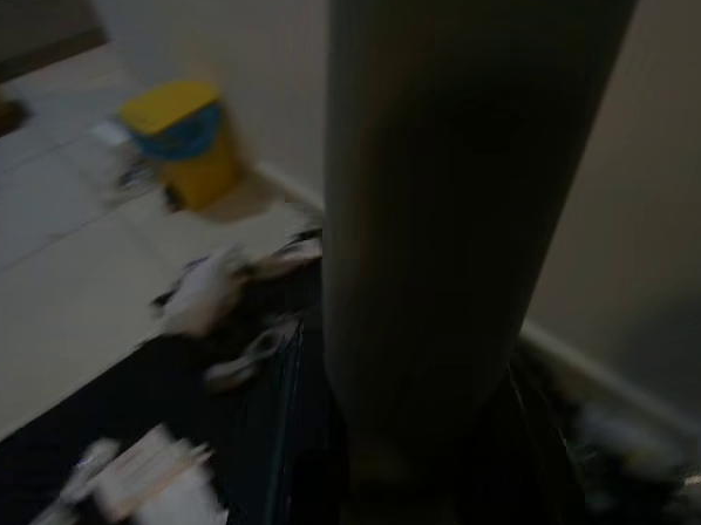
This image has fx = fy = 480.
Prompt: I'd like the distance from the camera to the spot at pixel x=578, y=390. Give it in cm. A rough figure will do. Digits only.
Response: 70

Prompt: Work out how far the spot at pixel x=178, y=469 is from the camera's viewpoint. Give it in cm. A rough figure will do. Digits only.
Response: 72

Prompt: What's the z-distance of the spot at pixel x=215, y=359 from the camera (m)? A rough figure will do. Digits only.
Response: 0.85

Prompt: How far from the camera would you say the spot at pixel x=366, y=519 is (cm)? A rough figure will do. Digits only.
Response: 8

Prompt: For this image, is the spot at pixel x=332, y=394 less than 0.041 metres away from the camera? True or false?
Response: false

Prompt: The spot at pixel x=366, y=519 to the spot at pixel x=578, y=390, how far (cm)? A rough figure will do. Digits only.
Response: 73

